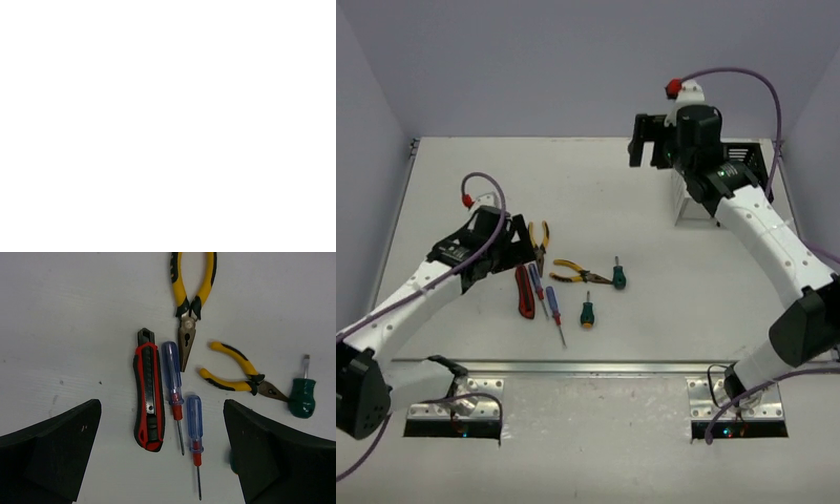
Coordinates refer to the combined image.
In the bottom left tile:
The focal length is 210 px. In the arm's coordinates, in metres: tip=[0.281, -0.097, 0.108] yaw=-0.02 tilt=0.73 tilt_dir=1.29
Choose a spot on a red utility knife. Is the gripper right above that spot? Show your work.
Red utility knife: pixel (148, 394)
Where the gripper would land: (145, 379)
Error right in the picture ≈ 0.002 m
Error up in the picture ≈ -0.018 m
Picture right, in the arm's axes = (cos(yaw), sin(yaw)) = (cos(-0.02), sin(-0.02)) = (1.000, -0.020)
Picture up, in the arm's axes = (-sin(yaw), cos(yaw)) = (0.020, 1.000)
Move = error right × picture right + error up × picture up = 0.002 × (1.000, -0.020) + (-0.018) × (0.020, 1.000) = (0.002, -0.018) m
New position = tip + move = (0.281, -0.097) + (0.002, -0.018) = (0.283, -0.115) m
Distance to move = √(0.002² + (-0.018)²) = 0.018 m
Lined up (within 0.02 m)? 0.018 < 0.02, so yes
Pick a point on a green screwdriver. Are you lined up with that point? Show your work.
Green screwdriver: pixel (302, 399)
Where the gripper would land: (145, 379)
Error right in the picture ≈ 0.228 m
Error up in the picture ≈ -0.038 m
Picture right, in the arm's axes = (cos(yaw), sin(yaw)) = (cos(-0.02), sin(-0.02)) = (1.000, -0.020)
Picture up, in the arm's axes = (-sin(yaw), cos(yaw)) = (0.020, 1.000)
Move = error right × picture right + error up × picture up = 0.228 × (1.000, -0.020) + (-0.038) × (0.020, 1.000) = (0.227, -0.043) m
New position = tip + move = (0.281, -0.097) + (0.227, -0.043) = (0.508, -0.140) m
Distance to move = √(0.227² + (-0.043)²) = 0.231 m
Lined up (within 0.02 m)? 0.231 ≥ 0.02, so no
